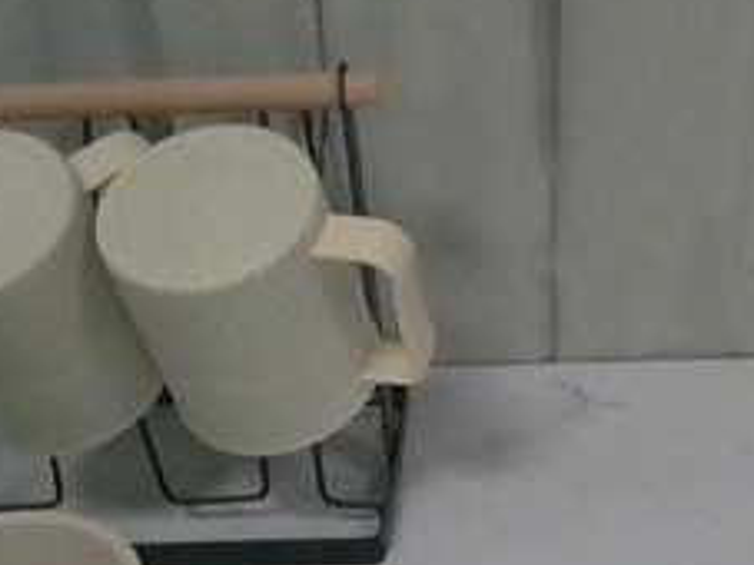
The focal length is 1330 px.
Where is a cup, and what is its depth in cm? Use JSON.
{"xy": [224, 250], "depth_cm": 41.9}
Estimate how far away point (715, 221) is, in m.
0.590
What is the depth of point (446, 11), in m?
0.527
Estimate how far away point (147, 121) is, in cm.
49.3
